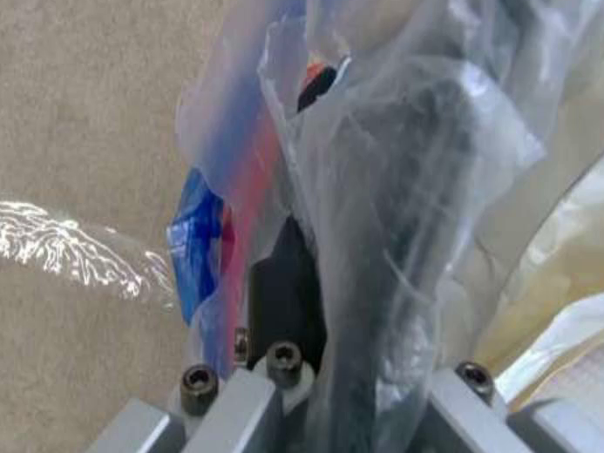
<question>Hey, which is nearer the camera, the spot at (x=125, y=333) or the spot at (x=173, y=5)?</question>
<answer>the spot at (x=125, y=333)</answer>
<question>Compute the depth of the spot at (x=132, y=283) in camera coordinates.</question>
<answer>0.381 m</answer>
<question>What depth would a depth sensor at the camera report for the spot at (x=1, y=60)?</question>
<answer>0.373 m</answer>
